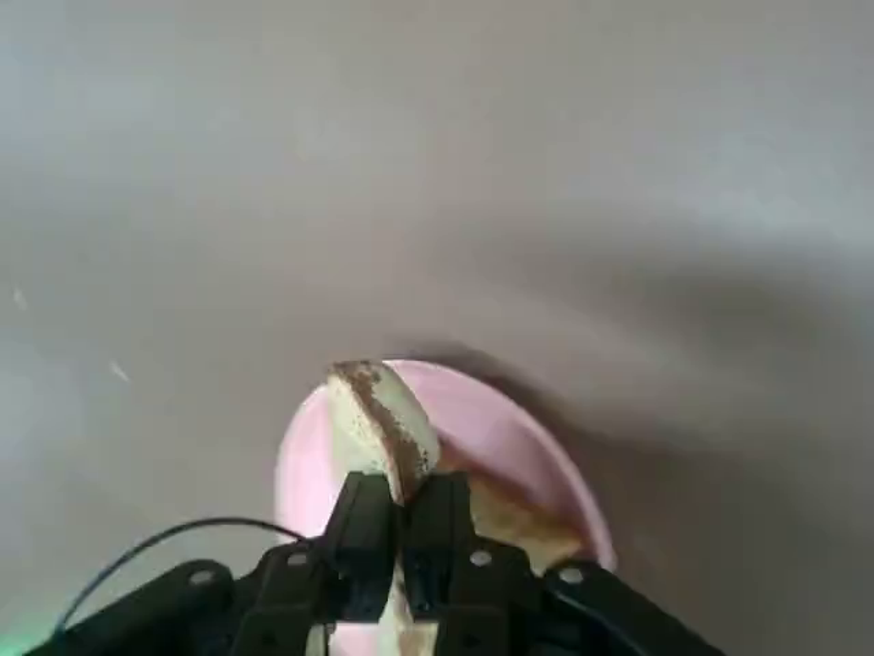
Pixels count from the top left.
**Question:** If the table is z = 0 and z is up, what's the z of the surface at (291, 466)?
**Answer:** about 2.9 cm

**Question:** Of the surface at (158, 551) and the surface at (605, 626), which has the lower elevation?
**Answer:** the surface at (158, 551)

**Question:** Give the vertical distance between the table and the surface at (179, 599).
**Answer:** about 19.2 cm

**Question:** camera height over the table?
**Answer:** about 24.2 cm

